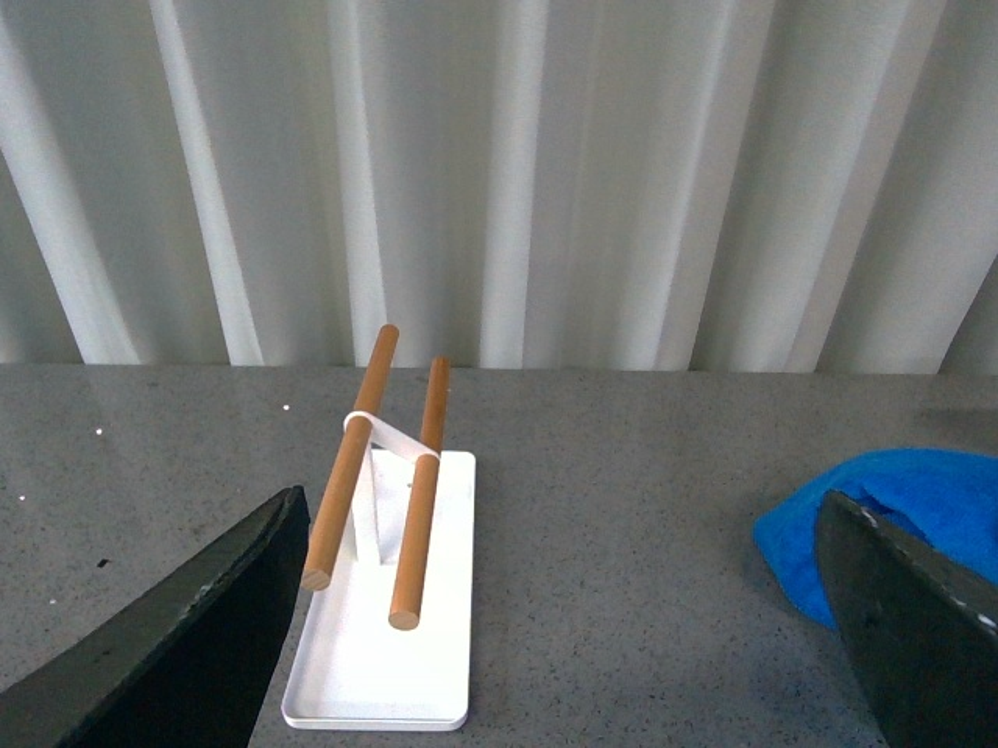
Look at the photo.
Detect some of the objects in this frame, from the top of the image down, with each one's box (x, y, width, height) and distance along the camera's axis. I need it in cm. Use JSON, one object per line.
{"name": "white stand with wooden rods", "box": [282, 326, 194, 405], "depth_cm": 39.8}
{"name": "blue cloth", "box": [753, 449, 245, 179], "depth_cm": 35.8}

